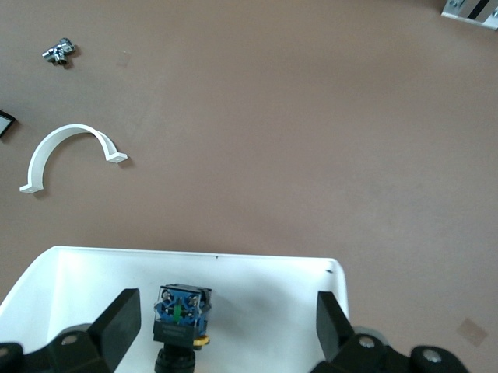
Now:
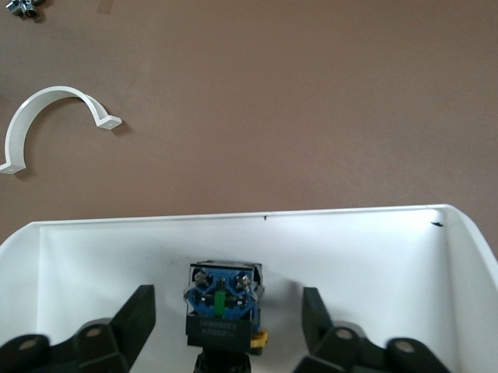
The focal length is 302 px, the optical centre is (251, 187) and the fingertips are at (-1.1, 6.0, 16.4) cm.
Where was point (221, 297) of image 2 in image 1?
[178, 310]
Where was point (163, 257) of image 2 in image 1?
[145, 279]
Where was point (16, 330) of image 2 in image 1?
[36, 325]
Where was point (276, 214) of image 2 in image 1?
[224, 255]
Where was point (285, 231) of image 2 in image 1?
[229, 267]
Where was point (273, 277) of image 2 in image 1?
[219, 299]
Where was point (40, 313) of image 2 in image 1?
[53, 313]
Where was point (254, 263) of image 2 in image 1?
[205, 288]
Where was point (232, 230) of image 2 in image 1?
[194, 264]
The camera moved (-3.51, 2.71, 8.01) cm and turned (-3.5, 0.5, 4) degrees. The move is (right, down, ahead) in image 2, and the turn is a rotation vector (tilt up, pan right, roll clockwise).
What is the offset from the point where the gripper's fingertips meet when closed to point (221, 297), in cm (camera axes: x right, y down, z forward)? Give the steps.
In image 1: (178, 310)
Lens distortion: small
Corrected for the turn = (178, 310) rotated by (3.5, -0.5, -4) degrees = (185, 294)
Shift in x = 185 - 221 = -36 px
Pixels from centre = 185 - 251 = -66 px
Depth = (focal length · move right - pixels from centre · move ahead) / shift = (302 · (-3.51) - (-66) · 8.01) / (-36) = (-1060.02 - (-528.66)) / (-36) = -531.36 / (-36) = 14.8 cm
Right of the camera = (x - centre x) · depth / focal length = (221 - 251) · 14.8 / 302 = -1.5 cm
Down from the camera = (y - centre y) · depth / focal length = (297 - 187) · 14.8 / 302 = 5.4 cm
From the fingertips = (right, down, depth) - fingertips = (-1.5, 5.4, 14.8) - (-1.1, 6.0, 16.4) = (-0.4, -0.6, -1.6) cm
Between the fingers? yes
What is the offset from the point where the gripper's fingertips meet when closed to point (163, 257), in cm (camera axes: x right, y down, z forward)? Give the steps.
In image 1: (145, 279)
Lens distortion: small
Corrected for the turn = (145, 279) rotated by (3.5, -0.5, -4) degrees = (150, 267)
Shift in x = 150 - 163 = -13 px
Pixels from centre = 150 - 251 = -101 px
Depth = (focal length · move right - pixels from centre · move ahead) / shift = (302 · (-3.51) - (-101) · 8.01) / (-13) = (-1060.02 - (-809.01)) / (-13) = -251.01 / (-13) = 19.3 cm
Right of the camera = (x - centre x) · depth / focal length = (163 - 251) · 19.3 / 302 = -5.6 cm
Down from the camera = (y - centre y) · depth / focal length = (257 - 187) · 19.3 / 302 = 4.5 cm
From the fingertips = (right, down, depth) - fingertips = (-5.6, 4.5, 19.3) - (-1.1, 6.0, 16.4) = (-4.5, -1.5, 2.9) cm
Between the fingers? no
